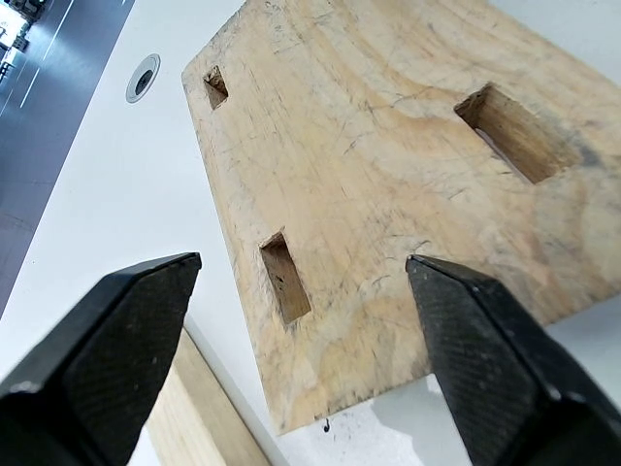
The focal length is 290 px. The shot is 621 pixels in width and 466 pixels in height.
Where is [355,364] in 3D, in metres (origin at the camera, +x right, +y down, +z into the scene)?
(0.015, 0.038, 0.097)

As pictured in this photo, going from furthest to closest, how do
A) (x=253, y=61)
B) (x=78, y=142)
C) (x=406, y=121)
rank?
(x=78, y=142) → (x=253, y=61) → (x=406, y=121)

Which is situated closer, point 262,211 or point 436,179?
point 436,179

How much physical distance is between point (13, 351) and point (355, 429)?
1.247 feet

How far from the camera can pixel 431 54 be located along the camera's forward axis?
0.361 ft

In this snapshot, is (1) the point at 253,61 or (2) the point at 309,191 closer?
(2) the point at 309,191

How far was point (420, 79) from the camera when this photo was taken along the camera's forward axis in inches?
4.30

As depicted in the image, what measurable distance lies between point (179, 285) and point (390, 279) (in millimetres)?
66

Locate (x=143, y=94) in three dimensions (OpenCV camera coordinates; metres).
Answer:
(-0.170, -0.156, 0.300)

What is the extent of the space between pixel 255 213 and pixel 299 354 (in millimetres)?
62

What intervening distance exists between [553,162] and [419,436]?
103 millimetres

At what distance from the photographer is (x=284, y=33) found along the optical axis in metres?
0.150

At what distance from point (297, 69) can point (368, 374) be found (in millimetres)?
135

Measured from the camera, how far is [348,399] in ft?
0.319

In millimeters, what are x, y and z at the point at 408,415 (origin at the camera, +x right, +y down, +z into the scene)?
(36, 62, 109)

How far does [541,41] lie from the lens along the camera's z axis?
3.87 inches

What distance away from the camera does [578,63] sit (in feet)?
0.296

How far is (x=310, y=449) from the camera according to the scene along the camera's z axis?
12.2cm

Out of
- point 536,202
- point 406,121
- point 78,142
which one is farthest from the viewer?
point 78,142

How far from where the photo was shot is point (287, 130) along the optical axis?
133mm

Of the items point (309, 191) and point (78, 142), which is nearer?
point (309, 191)

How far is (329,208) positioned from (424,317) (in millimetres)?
52

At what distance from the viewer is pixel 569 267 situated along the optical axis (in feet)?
0.246
